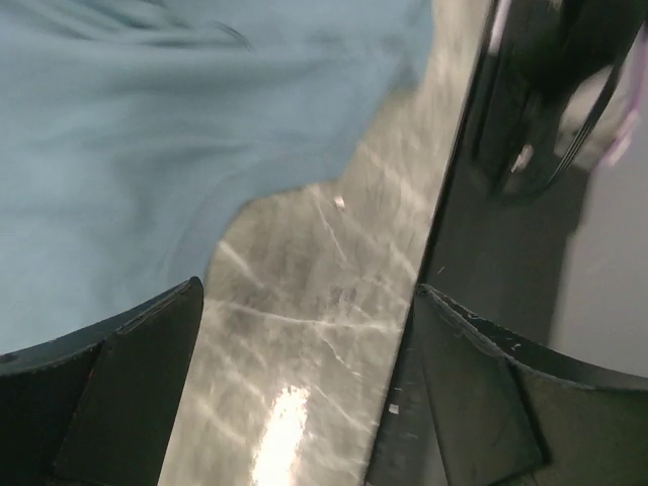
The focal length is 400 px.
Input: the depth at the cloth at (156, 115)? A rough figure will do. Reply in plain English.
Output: I'd say 27 centimetres.
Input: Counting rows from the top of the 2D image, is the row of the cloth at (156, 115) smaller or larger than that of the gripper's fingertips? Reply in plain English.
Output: The row number is smaller for the cloth at (156, 115).
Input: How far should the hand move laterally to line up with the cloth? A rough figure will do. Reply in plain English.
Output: Looks like 11 centimetres left.
